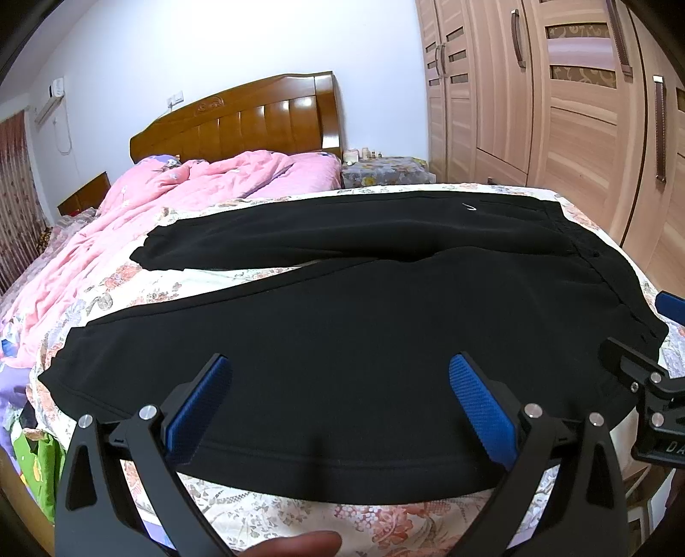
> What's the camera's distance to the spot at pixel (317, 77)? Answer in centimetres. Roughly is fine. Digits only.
133
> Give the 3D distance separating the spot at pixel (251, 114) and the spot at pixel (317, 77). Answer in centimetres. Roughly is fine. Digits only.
50
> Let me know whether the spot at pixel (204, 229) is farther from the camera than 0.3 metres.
Yes
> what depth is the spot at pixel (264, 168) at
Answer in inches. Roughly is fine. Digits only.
47
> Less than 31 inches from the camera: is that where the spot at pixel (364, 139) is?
No
